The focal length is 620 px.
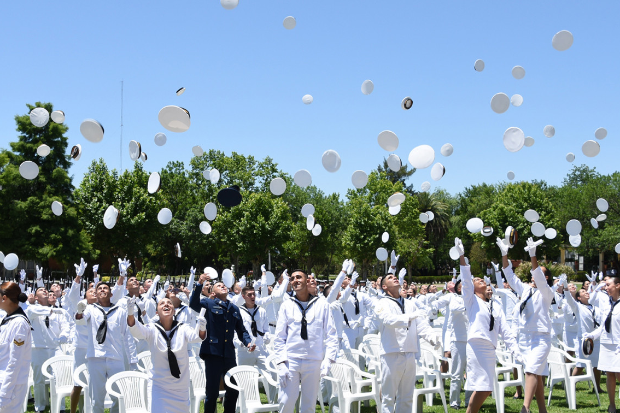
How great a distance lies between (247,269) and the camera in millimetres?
65203

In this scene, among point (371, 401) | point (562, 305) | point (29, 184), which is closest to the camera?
point (371, 401)

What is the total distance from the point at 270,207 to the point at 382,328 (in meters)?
46.0

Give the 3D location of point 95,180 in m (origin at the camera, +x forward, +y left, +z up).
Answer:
(50.73, 17.70, 2.14)

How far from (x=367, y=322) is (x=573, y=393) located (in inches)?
200

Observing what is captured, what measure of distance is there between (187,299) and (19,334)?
6953 millimetres

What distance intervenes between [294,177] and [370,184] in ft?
140

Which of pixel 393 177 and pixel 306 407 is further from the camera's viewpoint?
pixel 393 177

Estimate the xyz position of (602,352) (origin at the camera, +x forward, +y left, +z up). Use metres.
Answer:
(9.55, -4.43, -2.21)

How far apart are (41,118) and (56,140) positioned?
36167 mm

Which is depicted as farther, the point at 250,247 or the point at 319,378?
the point at 250,247

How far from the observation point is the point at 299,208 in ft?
259

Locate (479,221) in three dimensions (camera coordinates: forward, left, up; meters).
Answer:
(11.64, -3.13, -0.28)

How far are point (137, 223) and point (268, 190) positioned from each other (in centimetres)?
1656

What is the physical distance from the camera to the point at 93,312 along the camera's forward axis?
24.7ft

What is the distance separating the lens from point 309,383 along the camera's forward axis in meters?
7.12

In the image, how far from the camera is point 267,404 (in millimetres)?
7661

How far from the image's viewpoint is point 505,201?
60.3 m

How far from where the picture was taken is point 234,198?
10552mm

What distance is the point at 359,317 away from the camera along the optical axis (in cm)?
1347

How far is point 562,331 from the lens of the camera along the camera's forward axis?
45.1ft

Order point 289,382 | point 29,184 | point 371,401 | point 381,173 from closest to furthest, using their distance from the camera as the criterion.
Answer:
point 289,382 → point 371,401 → point 29,184 → point 381,173

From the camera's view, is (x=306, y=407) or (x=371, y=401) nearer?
(x=306, y=407)
